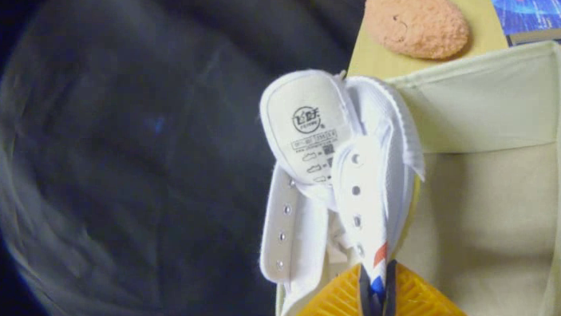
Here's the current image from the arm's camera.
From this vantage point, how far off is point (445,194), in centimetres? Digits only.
28
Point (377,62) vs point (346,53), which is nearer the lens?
point (377,62)
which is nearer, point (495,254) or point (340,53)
point (495,254)
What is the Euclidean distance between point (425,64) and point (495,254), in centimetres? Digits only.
34
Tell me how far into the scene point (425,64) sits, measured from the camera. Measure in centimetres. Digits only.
34
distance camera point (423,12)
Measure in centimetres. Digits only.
28
